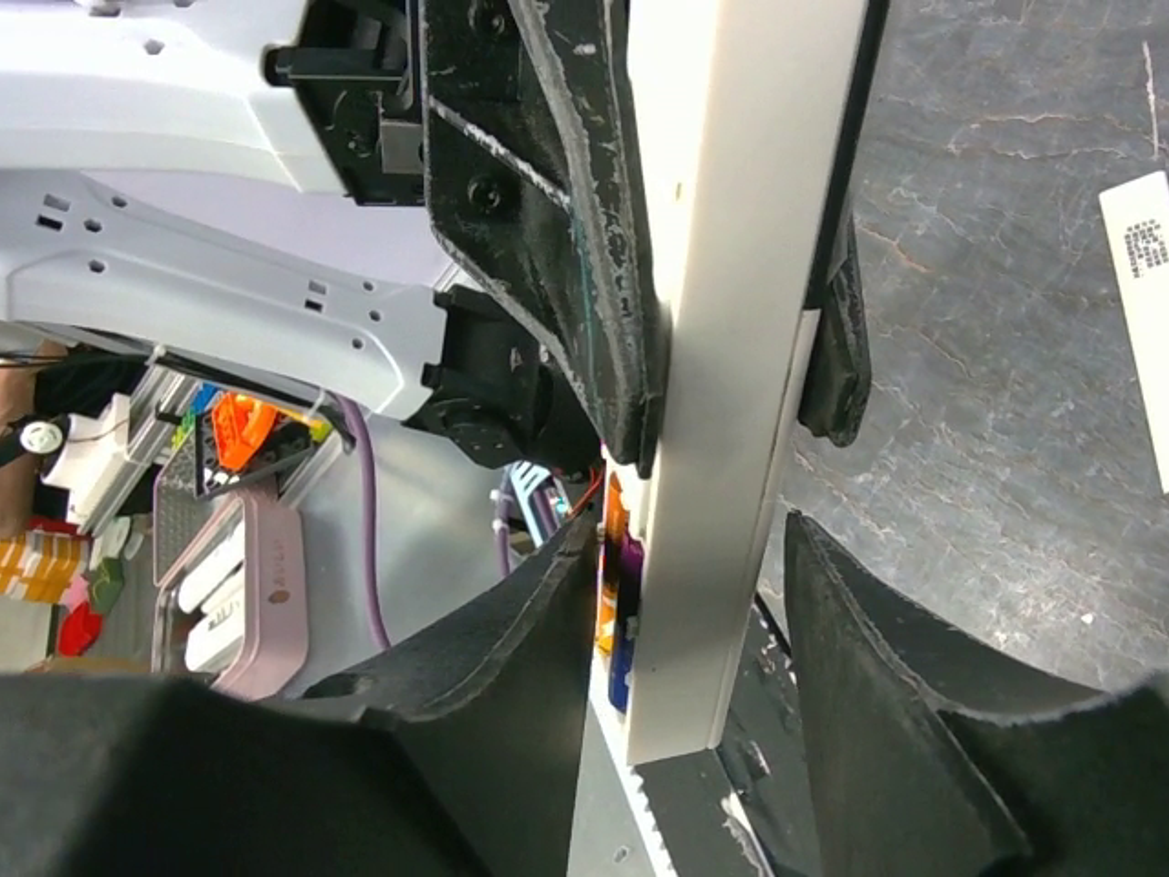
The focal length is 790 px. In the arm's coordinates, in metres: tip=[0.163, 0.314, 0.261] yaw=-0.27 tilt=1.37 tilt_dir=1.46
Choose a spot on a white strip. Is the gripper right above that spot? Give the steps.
White strip: pixel (1160, 302)
Spot straight below the gripper: (690, 531)
Gap right in the image ≈ 0.074 m
Gap up in the image ≈ 0.151 m
Image right, in the arm's axes = (cos(yaw), sin(yaw)) = (cos(-0.27), sin(-0.27)) = (0.964, -0.267)
Image up, in the arm's axes = (-sin(yaw), cos(yaw)) = (0.267, 0.964)
Move = gap right * image right + gap up * image up = 0.074 * (0.964, -0.267) + 0.151 * (0.267, 0.964) = (0.112, 0.126) m
Target = tip + move = (0.163, 0.314) + (0.112, 0.126) = (0.275, 0.440) m
Distance to move = sqrt(0.112^2 + 0.126^2) = 0.169 m
Lined up (within 0.02 m)? 0.169 >= 0.02, so no
